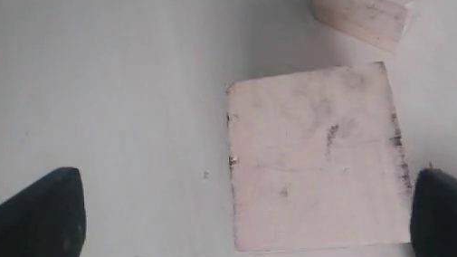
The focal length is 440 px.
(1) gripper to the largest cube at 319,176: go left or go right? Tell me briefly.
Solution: The largest cube at 319,176 lies to the gripper's right.
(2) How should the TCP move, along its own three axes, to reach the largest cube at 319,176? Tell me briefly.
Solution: Move the gripper 3.2cm right, 3.4cm down and 6.0cm forward.
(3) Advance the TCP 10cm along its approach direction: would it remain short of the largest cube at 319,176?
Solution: No.
